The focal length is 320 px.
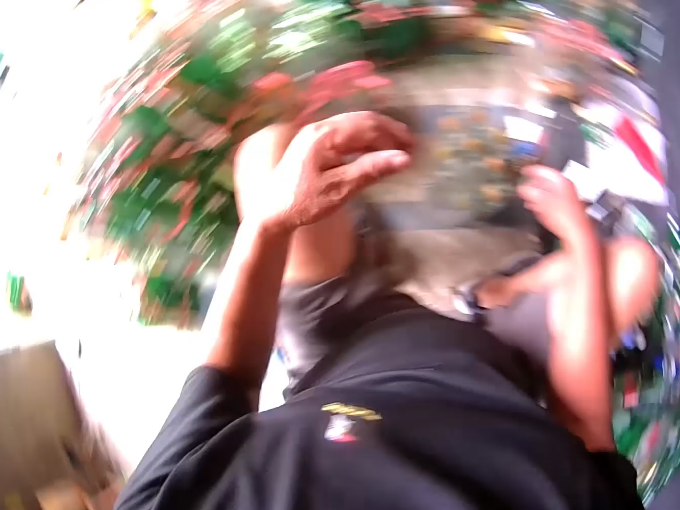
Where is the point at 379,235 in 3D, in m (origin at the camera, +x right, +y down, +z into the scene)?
(0.107, -0.054, 0.852)

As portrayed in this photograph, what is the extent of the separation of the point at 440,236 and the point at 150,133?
2.566ft

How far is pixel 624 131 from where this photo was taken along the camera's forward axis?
24.52 inches

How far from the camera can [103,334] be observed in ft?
2.51

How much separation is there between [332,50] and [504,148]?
1.700 ft

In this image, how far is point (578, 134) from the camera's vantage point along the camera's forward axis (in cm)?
69.4

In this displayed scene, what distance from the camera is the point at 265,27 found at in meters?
0.76

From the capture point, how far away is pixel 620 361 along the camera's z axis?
601 mm

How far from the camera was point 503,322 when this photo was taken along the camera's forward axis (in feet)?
1.50

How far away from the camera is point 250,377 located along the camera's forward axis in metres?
0.35

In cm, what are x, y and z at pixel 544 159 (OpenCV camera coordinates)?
(58.5, -27.7, 73.6)

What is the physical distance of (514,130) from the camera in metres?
0.76

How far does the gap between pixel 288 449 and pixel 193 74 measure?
35.78 inches

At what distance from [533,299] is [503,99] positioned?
0.67 metres

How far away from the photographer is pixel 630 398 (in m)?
0.54

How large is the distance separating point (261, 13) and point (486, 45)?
761mm

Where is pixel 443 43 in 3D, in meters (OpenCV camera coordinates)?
(0.336, -0.719, 0.845)

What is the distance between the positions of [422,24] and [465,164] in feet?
1.94
